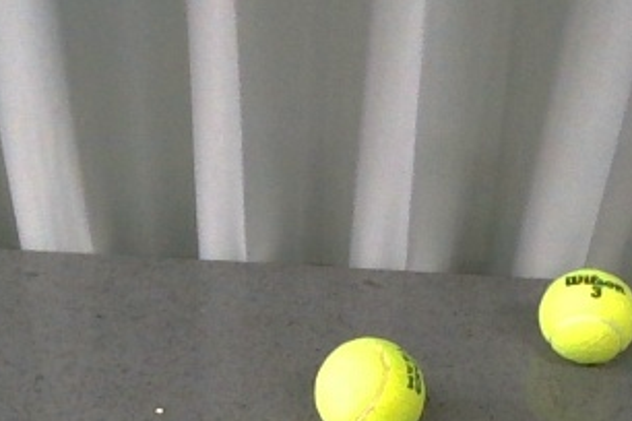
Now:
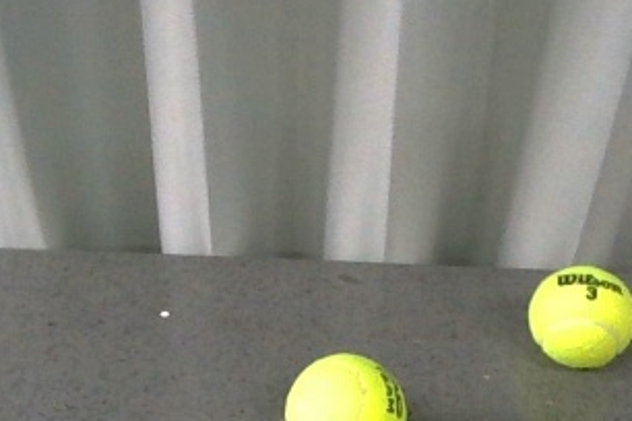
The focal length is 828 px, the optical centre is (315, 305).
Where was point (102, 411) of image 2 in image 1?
[146, 391]
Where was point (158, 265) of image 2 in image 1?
[196, 268]
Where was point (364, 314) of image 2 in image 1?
[386, 314]
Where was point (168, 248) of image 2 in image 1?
[205, 254]
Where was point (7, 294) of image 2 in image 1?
[58, 290]
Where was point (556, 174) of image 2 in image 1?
[566, 188]
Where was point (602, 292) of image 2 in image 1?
[606, 291]
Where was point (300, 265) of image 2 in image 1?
[327, 271]
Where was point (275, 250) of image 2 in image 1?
[304, 258]
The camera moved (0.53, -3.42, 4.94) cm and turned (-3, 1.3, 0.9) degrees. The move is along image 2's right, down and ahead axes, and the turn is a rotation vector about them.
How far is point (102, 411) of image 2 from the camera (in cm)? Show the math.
Match in image 1: (146, 391)
Lens distortion: small
With the camera's turn undone = (146, 391) rotated by (3, -1.3, -0.9) degrees = (128, 350)
Disparity in y = 350 − 411 = -61 px
Pixels from centre = 350 − 305 = 45 px
Depth = (focal length × move down − pixels from centre × move ahead) ÷ disparity = (828 × (-3.42) − 45 × 4.94) ÷ (-61) = (-2831.76 − 222.3) ÷ (-61) = -3054.06 ÷ (-61) = 50.1 cm
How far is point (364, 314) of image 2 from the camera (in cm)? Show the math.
Match in image 1: (386, 314)
Lens distortion: small
With the camera's turn undone = (386, 314) rotated by (3, -1.3, -0.9) degrees = (367, 270)
Disparity in y = 270 − 314 = -44 px
Pixels from centre = 270 − 305 = -35 px
Depth = (focal length × move down − pixels from centre × move ahead) ÷ disparity = (828 × (-3.42) − (-35) × 4.94) ÷ (-44) = (-2831.76 − (-172.9)) ÷ (-44) = -2658.86 ÷ (-44) = 60.4 cm
